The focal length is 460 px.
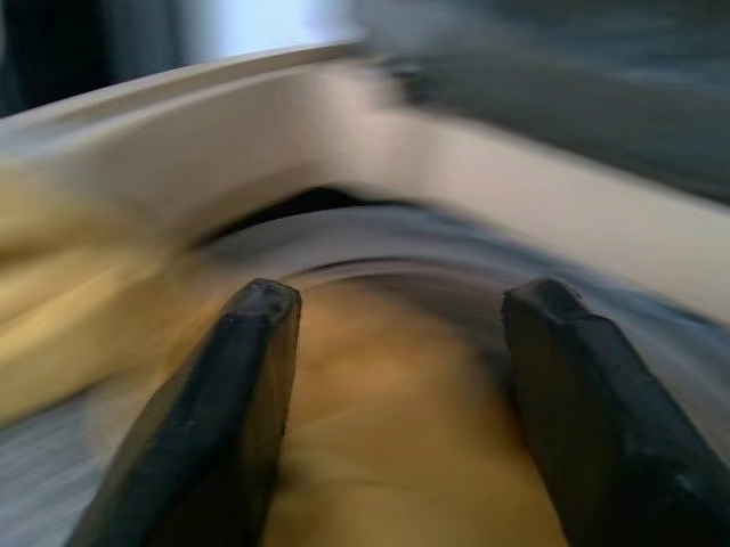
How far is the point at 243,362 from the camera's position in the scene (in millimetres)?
63

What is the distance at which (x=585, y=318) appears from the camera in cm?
7.4

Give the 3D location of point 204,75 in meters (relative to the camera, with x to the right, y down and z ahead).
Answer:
(-0.097, -0.118, 0.279)

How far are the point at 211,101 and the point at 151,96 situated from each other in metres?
0.036

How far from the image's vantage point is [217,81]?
28.5 cm

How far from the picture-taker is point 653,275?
0.922ft

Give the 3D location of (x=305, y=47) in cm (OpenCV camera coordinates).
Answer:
(-4.4, -16.4, 33.7)

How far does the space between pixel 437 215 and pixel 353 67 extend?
0.402 ft

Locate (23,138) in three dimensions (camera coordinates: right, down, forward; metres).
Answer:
(-0.149, -0.058, 0.201)

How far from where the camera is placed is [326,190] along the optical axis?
36.8 centimetres

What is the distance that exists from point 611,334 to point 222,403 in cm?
5.7

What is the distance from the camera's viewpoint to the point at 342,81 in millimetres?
330

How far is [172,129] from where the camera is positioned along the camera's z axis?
0.262 m

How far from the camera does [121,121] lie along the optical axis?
0.243 m

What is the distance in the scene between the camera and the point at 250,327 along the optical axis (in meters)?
0.069

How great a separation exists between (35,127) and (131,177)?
0.045m
